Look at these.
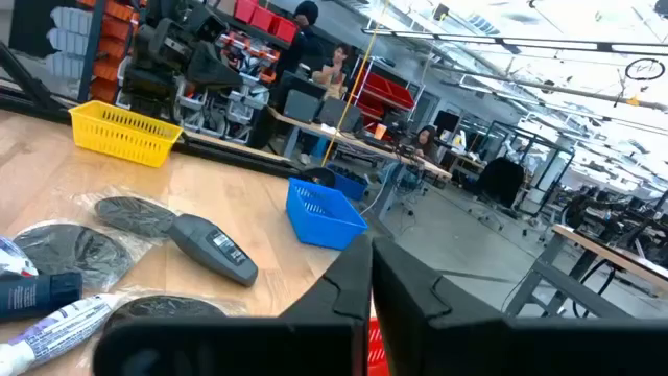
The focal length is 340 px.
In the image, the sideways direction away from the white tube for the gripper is right.
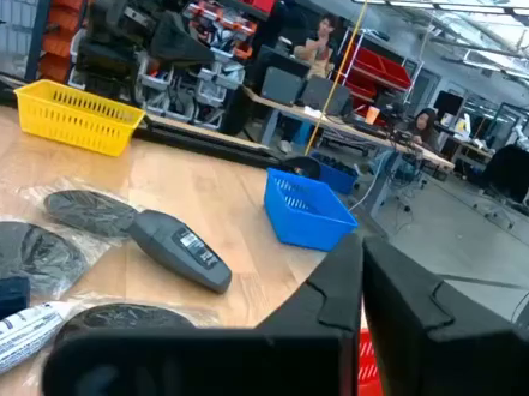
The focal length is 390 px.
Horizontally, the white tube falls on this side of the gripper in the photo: left
